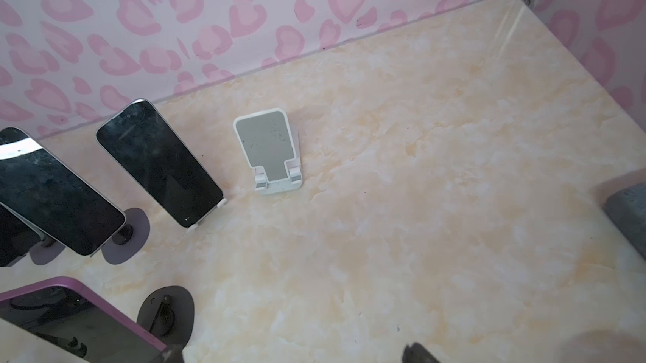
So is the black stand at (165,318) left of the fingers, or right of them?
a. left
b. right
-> a.
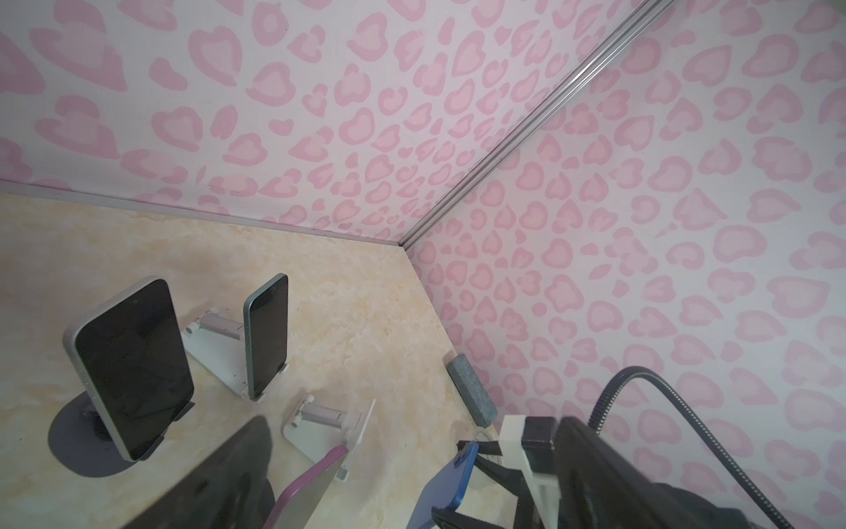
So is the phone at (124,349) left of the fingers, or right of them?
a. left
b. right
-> a.
